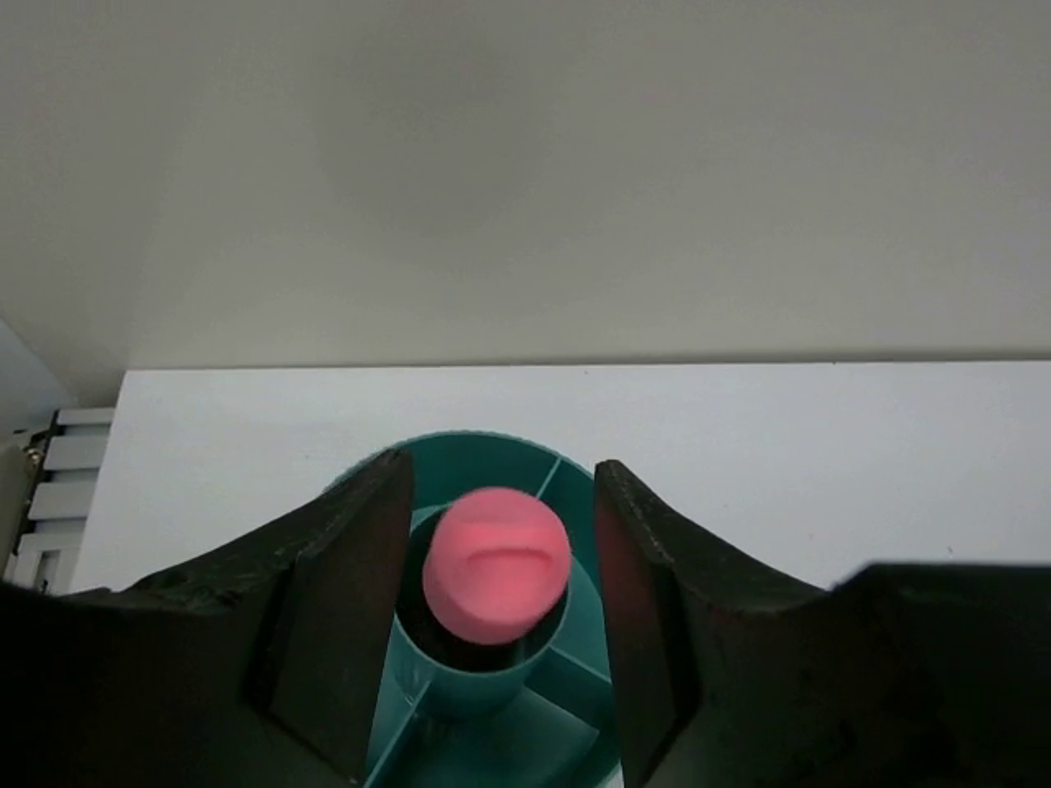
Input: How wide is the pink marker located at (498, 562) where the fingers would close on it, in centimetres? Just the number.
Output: 4.2
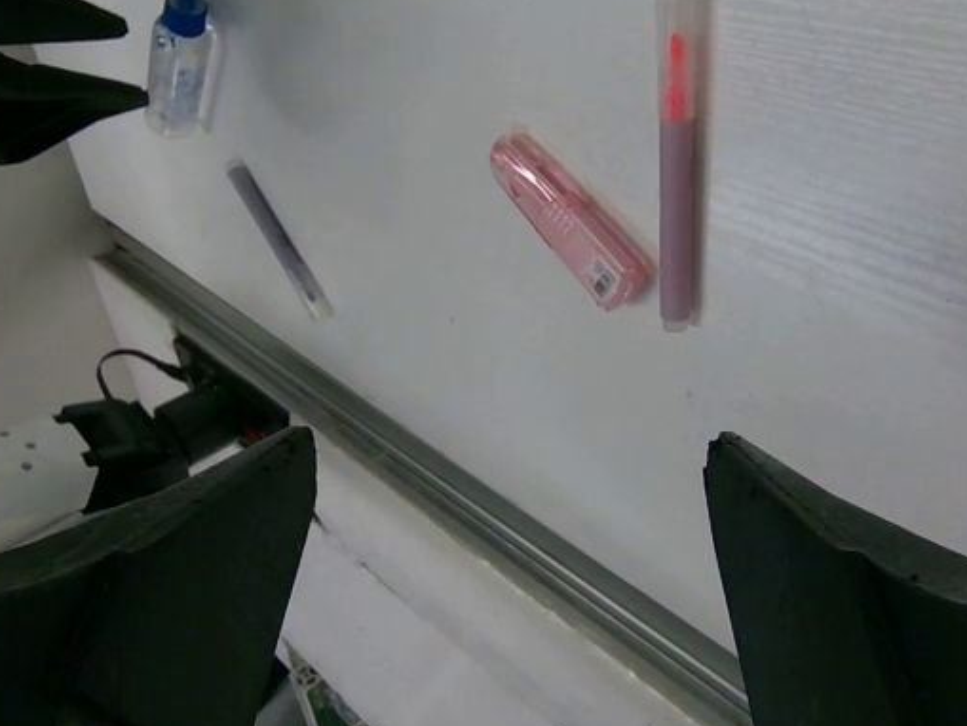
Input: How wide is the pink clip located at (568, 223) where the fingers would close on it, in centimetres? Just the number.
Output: 2.6
